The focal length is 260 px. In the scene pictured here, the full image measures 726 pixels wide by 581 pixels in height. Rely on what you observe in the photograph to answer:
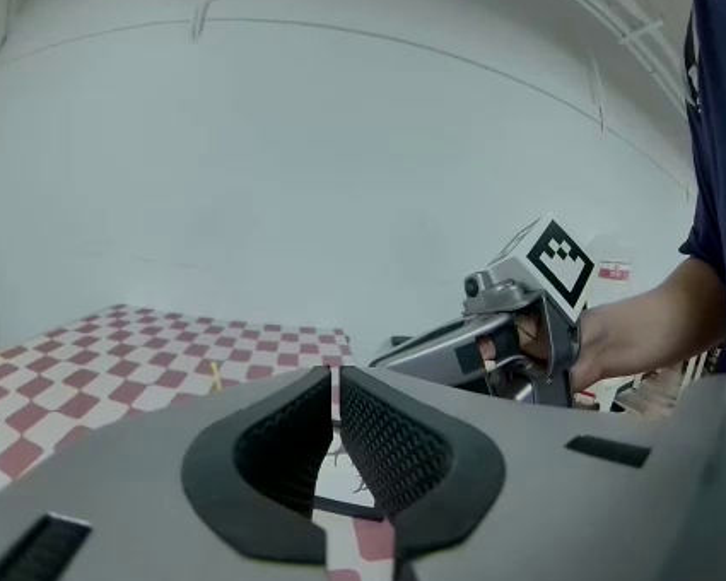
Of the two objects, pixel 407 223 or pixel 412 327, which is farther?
pixel 412 327

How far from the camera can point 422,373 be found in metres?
0.175

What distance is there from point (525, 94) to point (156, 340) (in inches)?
82.15

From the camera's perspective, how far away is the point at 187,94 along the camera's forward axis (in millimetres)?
736

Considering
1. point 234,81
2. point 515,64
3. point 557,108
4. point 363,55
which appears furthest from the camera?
point 557,108

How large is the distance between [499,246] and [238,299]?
123.6 cm

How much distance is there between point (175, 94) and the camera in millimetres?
722

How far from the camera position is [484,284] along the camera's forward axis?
8.57 inches

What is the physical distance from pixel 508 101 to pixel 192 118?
1586 millimetres

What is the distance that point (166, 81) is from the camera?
69.3 centimetres

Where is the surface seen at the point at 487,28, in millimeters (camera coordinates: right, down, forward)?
(793, -1460, 958)

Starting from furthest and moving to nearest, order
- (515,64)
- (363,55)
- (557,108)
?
1. (557,108)
2. (515,64)
3. (363,55)

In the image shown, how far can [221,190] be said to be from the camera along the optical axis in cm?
87.2

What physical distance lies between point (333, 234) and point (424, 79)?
87.0 centimetres

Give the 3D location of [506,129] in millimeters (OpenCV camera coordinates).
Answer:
(780, -803, 1102)

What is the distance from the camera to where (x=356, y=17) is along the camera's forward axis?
0.808 meters

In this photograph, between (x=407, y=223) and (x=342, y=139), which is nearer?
(x=342, y=139)

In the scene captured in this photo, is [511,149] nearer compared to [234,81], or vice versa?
[234,81]

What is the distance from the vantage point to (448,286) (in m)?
1.185

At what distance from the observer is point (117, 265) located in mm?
834

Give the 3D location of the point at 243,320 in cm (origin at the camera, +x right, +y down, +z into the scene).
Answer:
(-48.7, 13.6, 100.6)

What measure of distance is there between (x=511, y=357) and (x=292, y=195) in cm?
95.3

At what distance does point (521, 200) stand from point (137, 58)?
2.070 m
